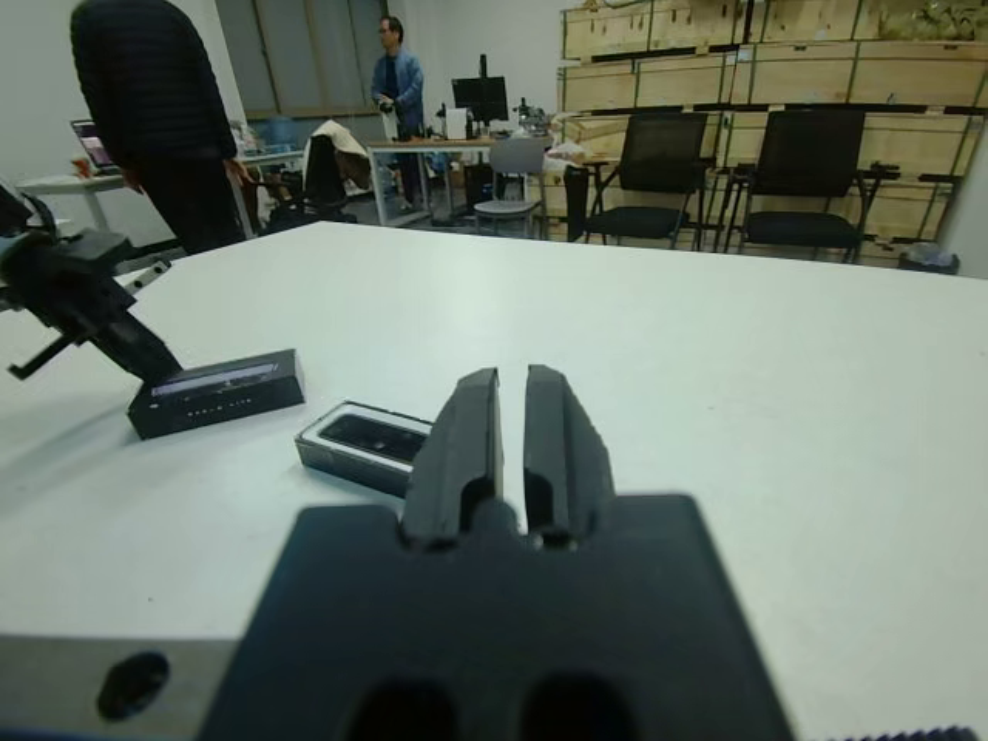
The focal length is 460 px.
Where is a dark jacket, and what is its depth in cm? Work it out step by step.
Position in the image: (142, 60)
Edge pixels: (86, 100), (209, 64)
Apparent size = √((209 − 86)² + (100 − 64)²) = 128 px
Real size ≈ 39.8 cm
Distance = focal length × real size / apparent size = 460 × 39.8 / 128 = 143.0 cm
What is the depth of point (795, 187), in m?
2.312
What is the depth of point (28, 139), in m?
2.669
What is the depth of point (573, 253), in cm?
69.1
